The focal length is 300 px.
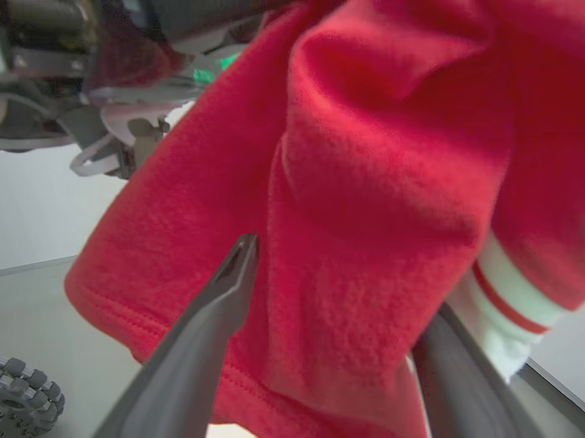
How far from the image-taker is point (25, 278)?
27.11 inches

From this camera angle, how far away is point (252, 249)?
0.333 feet

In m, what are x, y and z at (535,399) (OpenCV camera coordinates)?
(0.609, 0.454, 0.694)

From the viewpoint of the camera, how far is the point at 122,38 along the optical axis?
3.61 inches

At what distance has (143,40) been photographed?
95 millimetres

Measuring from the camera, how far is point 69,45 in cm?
8.7

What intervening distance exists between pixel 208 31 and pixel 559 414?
1.030 metres

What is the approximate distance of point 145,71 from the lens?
3.93 inches

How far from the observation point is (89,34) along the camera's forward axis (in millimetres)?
87

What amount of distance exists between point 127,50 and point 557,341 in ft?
2.978

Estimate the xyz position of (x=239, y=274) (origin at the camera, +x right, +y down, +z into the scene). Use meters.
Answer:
(-0.016, 0.017, 0.091)

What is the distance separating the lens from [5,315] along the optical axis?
1.969 ft
